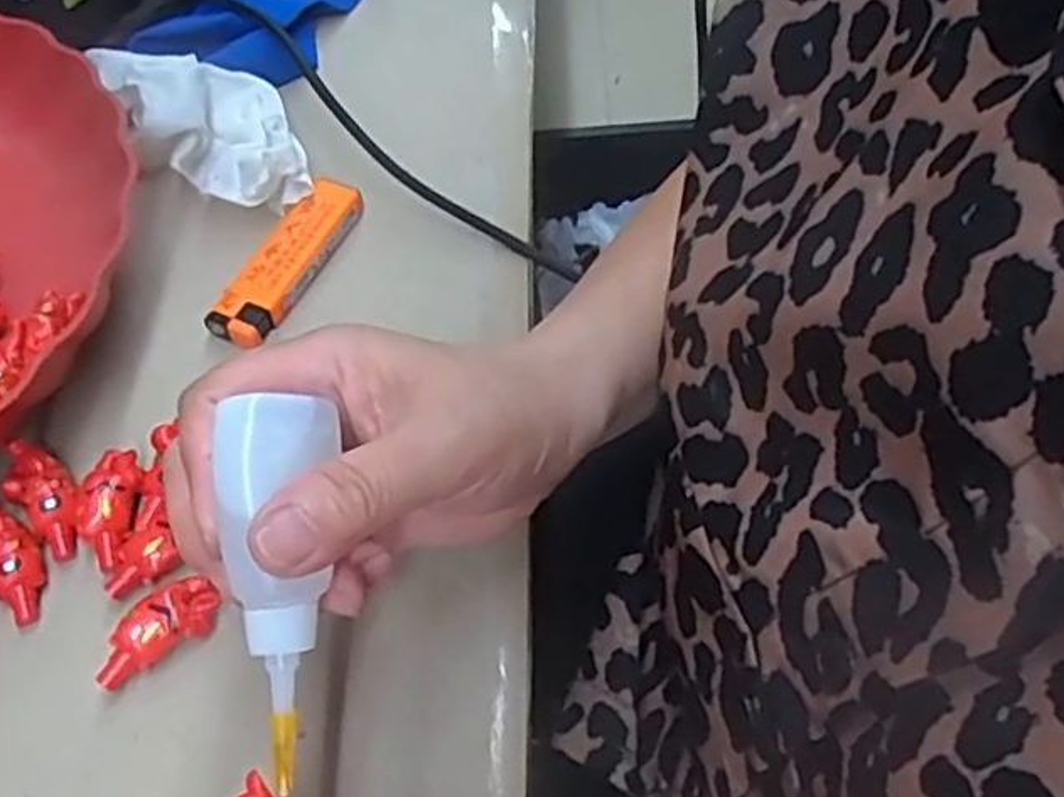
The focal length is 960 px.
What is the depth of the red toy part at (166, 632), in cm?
29.4
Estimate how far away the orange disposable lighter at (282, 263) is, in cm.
38.1
